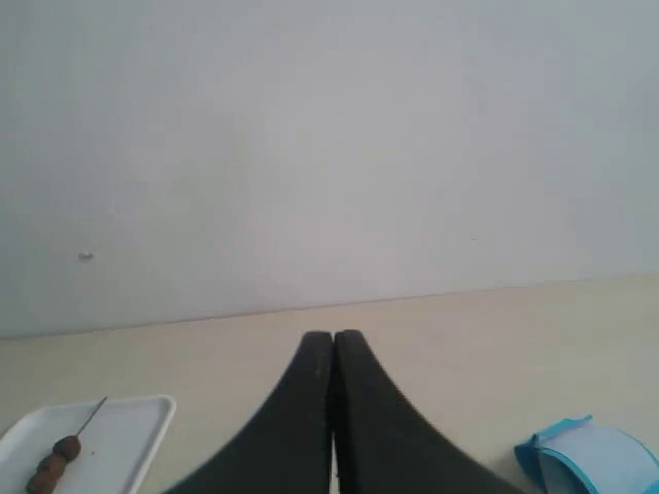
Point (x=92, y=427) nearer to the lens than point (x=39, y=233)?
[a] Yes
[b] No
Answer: a
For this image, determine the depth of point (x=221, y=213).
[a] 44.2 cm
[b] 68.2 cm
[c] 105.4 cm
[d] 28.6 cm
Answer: b
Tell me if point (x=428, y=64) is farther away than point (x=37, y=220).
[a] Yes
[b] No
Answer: b
